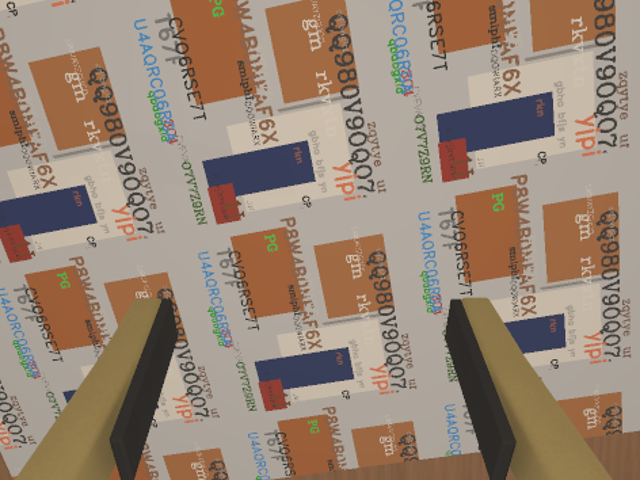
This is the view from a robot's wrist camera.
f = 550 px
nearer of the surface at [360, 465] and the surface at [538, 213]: The surface at [538, 213].
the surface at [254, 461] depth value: 232 mm.
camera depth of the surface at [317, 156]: 190 mm.
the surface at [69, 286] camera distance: 206 mm.
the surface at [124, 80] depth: 182 mm.
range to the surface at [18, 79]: 182 mm.
